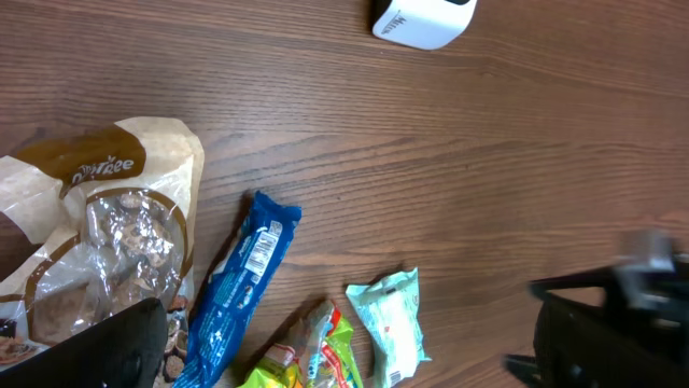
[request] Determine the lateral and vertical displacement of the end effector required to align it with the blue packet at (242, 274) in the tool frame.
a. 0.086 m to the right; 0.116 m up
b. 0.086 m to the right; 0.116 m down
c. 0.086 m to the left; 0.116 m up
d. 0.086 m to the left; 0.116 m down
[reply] d.
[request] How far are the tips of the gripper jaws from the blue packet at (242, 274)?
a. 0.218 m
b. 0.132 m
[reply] a.
